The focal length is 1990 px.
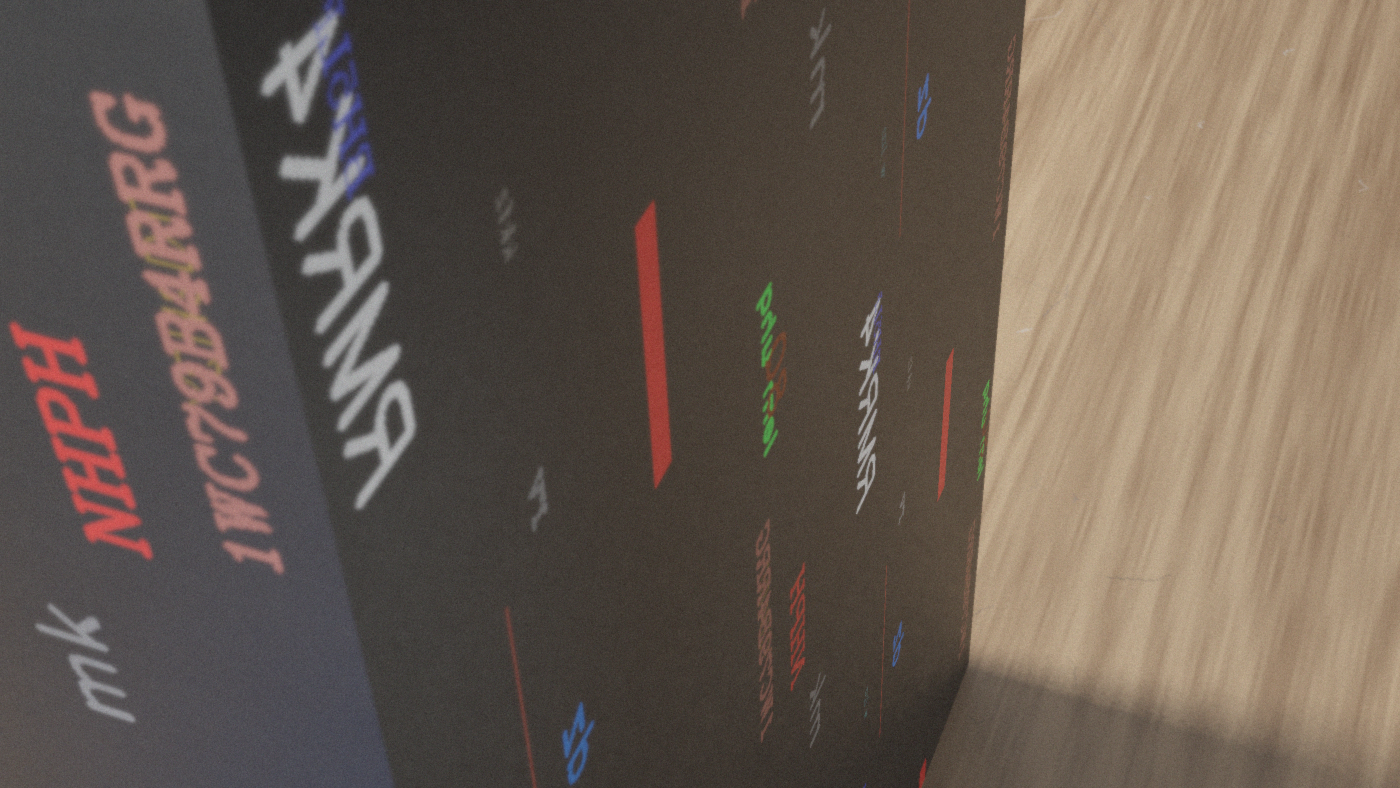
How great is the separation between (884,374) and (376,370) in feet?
0.490

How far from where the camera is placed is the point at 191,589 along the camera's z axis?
138 millimetres

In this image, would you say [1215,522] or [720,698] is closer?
[720,698]

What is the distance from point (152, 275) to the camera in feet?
0.380

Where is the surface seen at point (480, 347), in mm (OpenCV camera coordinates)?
(-16, -3, 141)

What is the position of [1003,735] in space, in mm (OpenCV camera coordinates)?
(61, 68, 397)

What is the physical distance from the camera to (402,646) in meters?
0.141

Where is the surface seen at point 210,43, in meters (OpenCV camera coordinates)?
(-0.025, -0.018, 0.101)

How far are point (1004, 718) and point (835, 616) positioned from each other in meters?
0.136

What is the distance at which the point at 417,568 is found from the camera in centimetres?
14.0

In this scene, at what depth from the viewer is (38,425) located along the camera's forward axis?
0.131 m

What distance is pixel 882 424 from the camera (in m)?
0.275

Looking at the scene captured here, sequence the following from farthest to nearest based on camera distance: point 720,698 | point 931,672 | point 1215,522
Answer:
1. point 1215,522
2. point 931,672
3. point 720,698

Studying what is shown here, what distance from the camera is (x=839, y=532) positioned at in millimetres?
266

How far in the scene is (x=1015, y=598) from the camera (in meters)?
0.423

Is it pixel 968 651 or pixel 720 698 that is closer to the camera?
pixel 720 698

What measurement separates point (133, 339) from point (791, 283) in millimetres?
104

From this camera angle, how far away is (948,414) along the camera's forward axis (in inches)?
12.65

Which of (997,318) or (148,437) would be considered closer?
(148,437)

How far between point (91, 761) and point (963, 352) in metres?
0.188

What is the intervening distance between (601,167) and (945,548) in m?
0.206

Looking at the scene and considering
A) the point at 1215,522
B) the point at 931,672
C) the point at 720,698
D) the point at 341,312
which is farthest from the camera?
the point at 1215,522

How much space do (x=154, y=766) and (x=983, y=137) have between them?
176 millimetres
